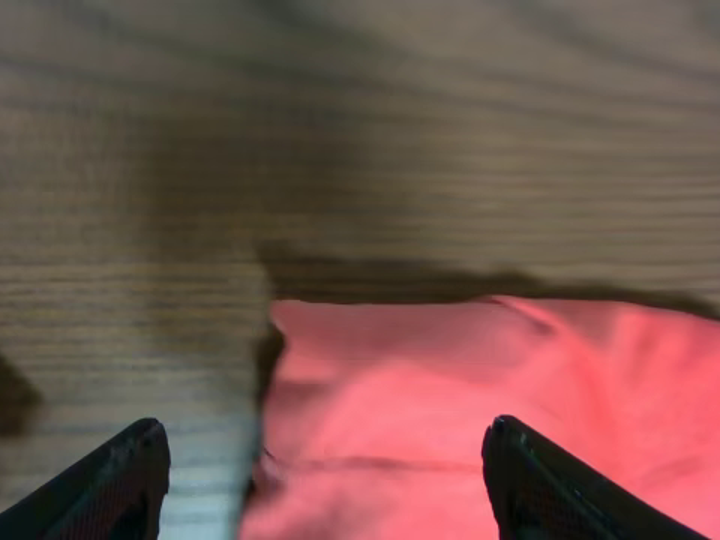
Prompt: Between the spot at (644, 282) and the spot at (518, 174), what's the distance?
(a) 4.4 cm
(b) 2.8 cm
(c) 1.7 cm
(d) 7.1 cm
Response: (d)

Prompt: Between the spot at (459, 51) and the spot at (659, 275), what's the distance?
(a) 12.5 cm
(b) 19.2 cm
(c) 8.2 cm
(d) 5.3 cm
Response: (a)

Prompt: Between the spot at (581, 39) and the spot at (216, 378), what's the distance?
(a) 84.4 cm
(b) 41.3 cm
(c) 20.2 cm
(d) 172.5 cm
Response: (c)

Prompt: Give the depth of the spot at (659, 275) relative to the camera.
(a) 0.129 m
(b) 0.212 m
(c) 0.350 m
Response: (b)

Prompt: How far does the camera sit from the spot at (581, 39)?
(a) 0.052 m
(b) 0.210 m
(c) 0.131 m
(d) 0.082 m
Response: (b)

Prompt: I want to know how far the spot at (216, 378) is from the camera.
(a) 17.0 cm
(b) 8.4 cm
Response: (a)

